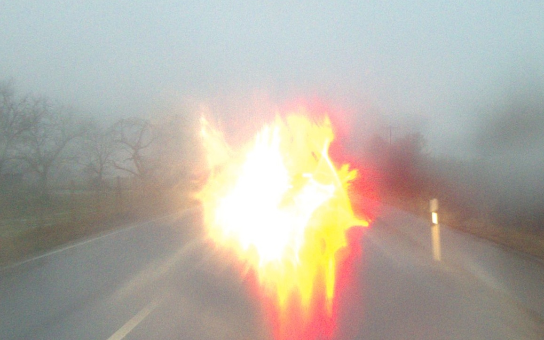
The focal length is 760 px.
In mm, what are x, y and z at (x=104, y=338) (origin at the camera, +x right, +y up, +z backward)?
(-1459, -1403, -6724)

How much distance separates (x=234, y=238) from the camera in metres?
18.0

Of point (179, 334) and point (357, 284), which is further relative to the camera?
point (357, 284)

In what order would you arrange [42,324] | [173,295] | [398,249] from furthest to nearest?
[398,249] → [173,295] → [42,324]

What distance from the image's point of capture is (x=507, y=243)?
1886 centimetres

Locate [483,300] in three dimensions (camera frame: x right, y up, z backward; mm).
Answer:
(2703, -1594, -9559)

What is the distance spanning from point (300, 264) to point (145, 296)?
39.8 feet

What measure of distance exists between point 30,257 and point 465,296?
9.85 m

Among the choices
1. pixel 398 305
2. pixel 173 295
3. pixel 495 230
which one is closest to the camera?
pixel 398 305

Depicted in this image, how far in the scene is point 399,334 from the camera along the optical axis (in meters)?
7.33

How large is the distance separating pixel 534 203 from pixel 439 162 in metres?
22.8

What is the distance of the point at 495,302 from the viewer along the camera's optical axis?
9493 millimetres

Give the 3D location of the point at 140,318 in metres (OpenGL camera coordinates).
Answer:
(-1.35, -1.46, -7.92)

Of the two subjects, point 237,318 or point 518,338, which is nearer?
point 518,338

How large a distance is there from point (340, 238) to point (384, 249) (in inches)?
202

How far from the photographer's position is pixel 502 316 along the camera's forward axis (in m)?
8.56

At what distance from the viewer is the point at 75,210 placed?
31850 mm

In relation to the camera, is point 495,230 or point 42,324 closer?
point 42,324

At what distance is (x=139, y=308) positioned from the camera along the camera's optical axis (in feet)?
27.2

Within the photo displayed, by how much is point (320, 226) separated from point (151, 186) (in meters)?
27.9

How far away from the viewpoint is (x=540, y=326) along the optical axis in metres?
8.03

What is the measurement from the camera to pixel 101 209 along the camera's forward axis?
35840 mm

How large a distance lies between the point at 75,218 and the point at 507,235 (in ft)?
59.9
